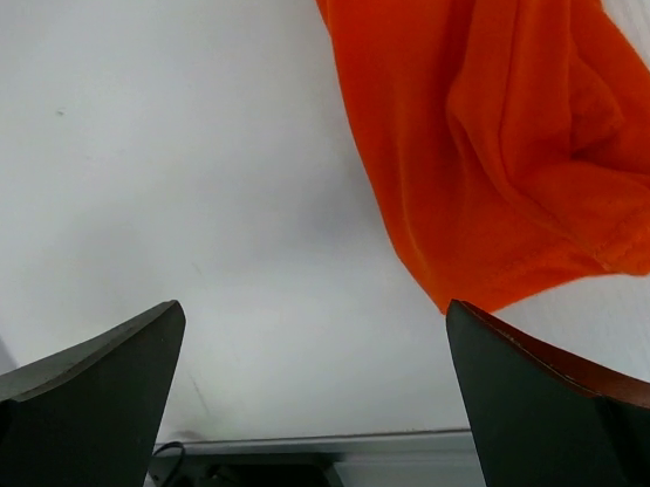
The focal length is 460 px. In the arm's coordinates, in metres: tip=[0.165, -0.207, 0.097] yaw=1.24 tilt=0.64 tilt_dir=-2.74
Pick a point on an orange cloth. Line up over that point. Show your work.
Orange cloth: at (525, 149)
Going straight down, the gripper lands at: (387, 234)
Gap right in the picture ~ 0.052 m
Gap up in the picture ~ 0.046 m
Picture right, in the arm's axes = (cos(yaw), sin(yaw)) = (cos(1.24), sin(1.24)) = (0.325, 0.946)
Picture up, in the arm's axes = (-sin(yaw), cos(yaw)) = (-0.946, 0.325)
Move = gap right * picture right + gap up * picture up = 0.052 * (0.325, 0.946) + 0.046 * (-0.946, 0.325) = (-0.027, 0.064) m
Goal = tip + move = (0.165, -0.207) + (-0.027, 0.064) = (0.138, -0.143) m
Length of the move = sqrt((-0.027)**2 + 0.064**2) = 0.069 m
Lined up to begin with (within 0.02 m)? 0.069 >= 0.02, so no
